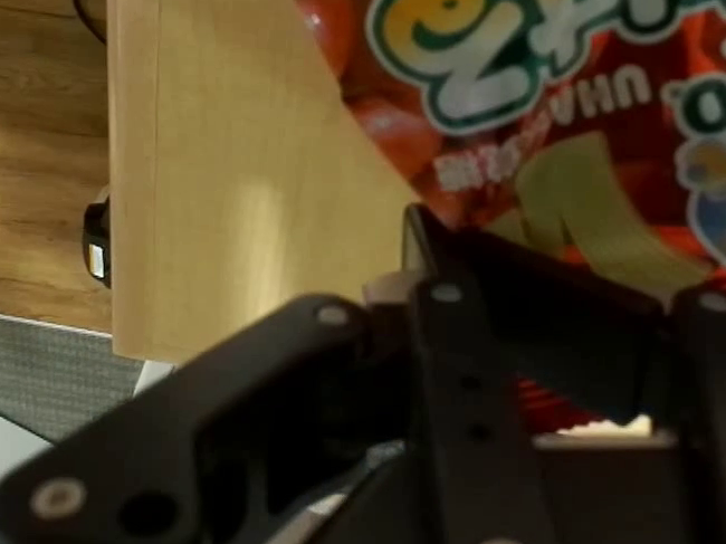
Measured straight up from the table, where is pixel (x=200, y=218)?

0.0 centimetres

